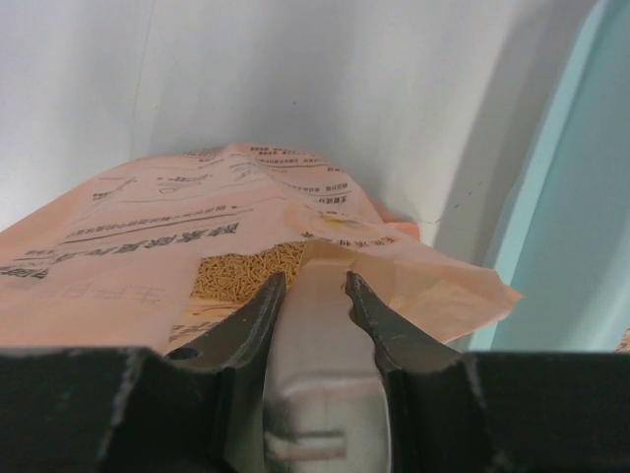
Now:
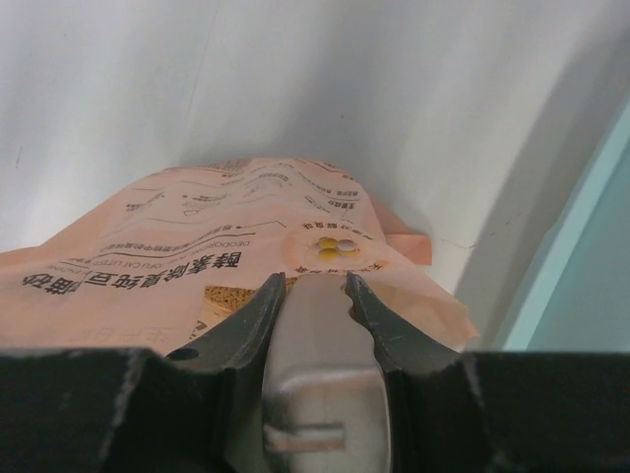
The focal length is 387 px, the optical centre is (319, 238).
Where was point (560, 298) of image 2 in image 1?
[529, 253]
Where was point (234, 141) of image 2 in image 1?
[186, 139]
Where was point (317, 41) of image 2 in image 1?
[262, 29]
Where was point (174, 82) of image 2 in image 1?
[116, 83]
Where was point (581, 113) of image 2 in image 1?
[527, 79]
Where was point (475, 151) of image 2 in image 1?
[431, 125]
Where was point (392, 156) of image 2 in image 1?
[349, 138]
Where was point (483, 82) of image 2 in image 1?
[431, 56]
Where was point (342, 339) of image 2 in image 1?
moved
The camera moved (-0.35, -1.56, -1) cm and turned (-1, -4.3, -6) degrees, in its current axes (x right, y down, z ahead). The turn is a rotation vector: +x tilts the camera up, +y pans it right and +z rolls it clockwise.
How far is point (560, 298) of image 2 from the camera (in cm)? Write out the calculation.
In image 1: (529, 253)
Lens distortion: small
Corrected for the turn = (529, 253) rotated by (1, 4.3, 6) degrees = (565, 271)
Parallax in y = 271 - 298 = -27 px
Pixels from centre = 271 - 238 = 33 px
Depth = (focal length * move down - pixels from centre * move ahead) / parallax = (387 * (-1.56) - 33 * (-1)) / (-27) = (-603.72 - (-33)) / (-27) = -570.72 / (-27) = 21.1 cm
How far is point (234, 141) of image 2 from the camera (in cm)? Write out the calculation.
In image 1: (186, 139)
Lens distortion: small
Corrected for the turn = (186, 139) rotated by (1, 4.3, 6) degrees = (228, 122)
Parallax in y = 122 - 141 = -19 px
Pixels from centre = 122 - 238 = -116 px
Depth = (focal length * move down - pixels from centre * move ahead) / parallax = (387 * (-1.56) - (-116) * (-1)) / (-19) = (-603.72 - 116) / (-19) = -719.72 / (-19) = 37.9 cm
